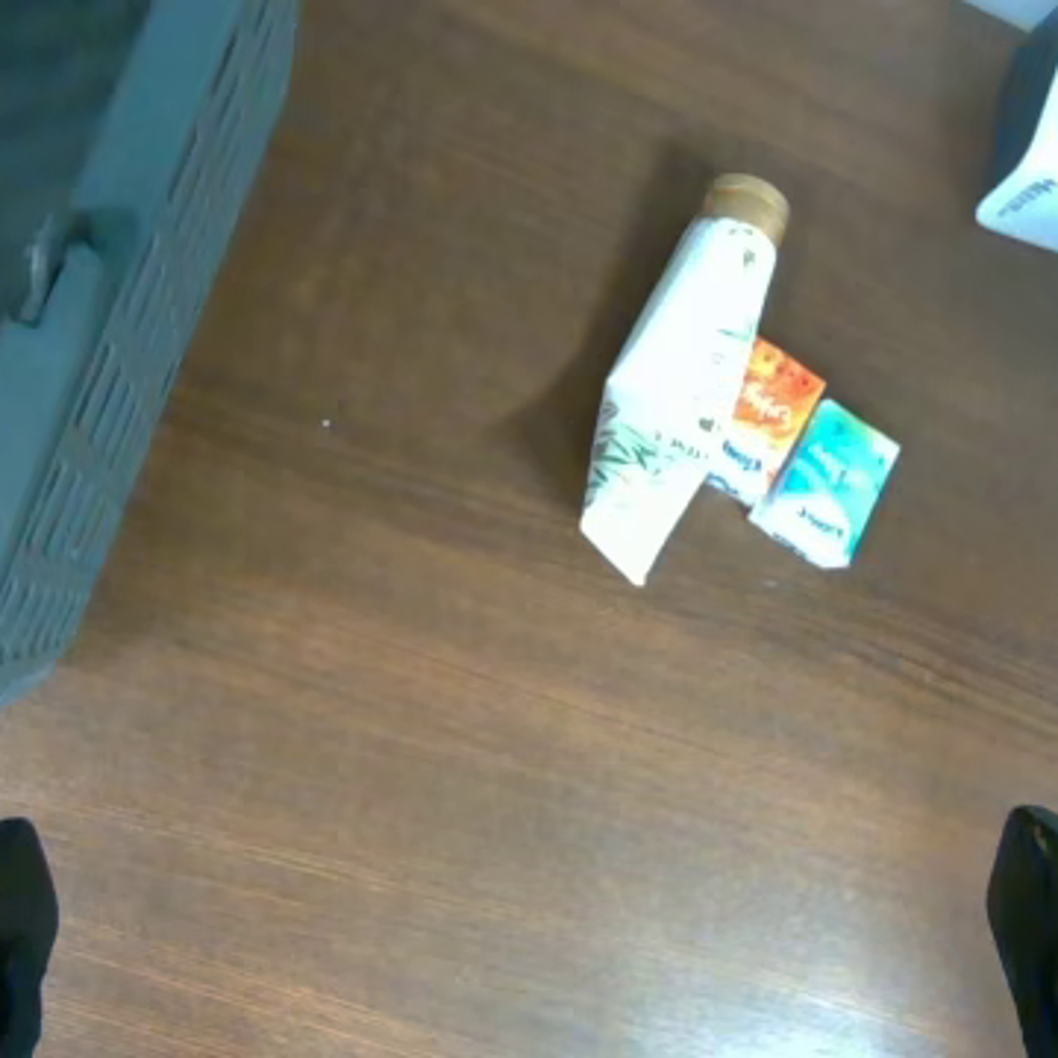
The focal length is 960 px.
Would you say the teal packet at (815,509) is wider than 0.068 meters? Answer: No
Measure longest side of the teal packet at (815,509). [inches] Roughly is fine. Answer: 3 inches
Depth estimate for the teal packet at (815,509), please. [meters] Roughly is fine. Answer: 0.49 meters
